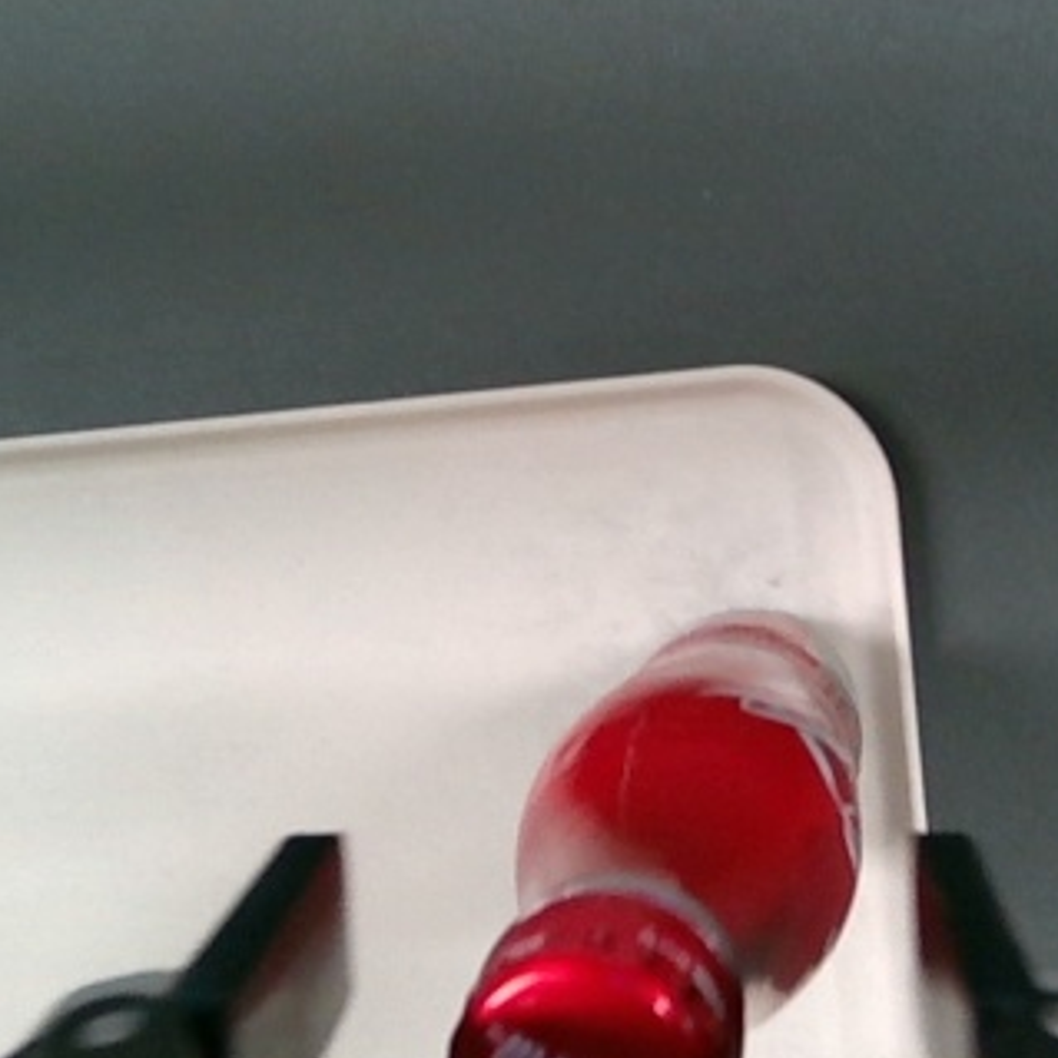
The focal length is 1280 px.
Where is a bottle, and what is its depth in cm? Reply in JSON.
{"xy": [688, 850], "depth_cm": 17.1}
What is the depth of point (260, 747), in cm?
29.5
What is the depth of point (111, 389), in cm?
30.8
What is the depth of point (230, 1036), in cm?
11.5
